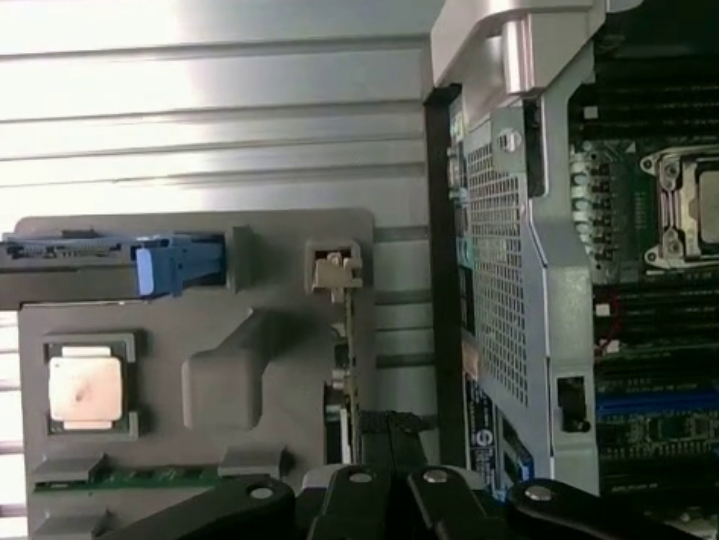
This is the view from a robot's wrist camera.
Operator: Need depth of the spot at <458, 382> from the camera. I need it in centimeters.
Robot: Maybe 36.6 centimeters.
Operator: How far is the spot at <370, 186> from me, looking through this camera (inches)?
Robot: Its depth is about 14.7 inches.
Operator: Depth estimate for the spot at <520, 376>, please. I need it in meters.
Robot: It's 0.246 meters away.
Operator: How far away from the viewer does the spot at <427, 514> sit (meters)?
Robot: Estimated at 0.096 meters.
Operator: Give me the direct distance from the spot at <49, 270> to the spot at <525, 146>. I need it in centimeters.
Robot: 18.1 centimeters or so.
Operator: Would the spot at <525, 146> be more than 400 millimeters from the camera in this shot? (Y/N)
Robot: N
